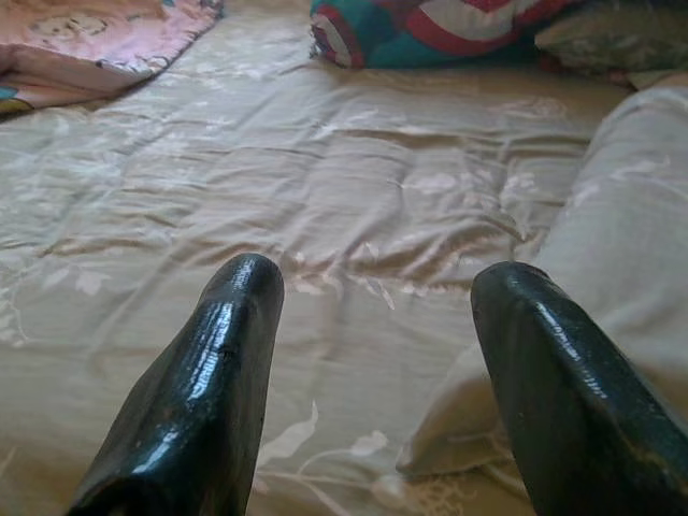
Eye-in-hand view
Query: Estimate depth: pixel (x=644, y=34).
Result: 76.8cm
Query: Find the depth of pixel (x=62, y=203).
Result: 57.4cm
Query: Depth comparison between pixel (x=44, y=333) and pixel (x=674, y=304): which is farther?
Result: Pixel (x=44, y=333)
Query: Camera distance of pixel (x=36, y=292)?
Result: 45.5cm
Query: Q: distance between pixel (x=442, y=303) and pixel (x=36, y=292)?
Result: 42.7cm
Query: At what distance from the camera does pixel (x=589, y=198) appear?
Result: 44.0cm
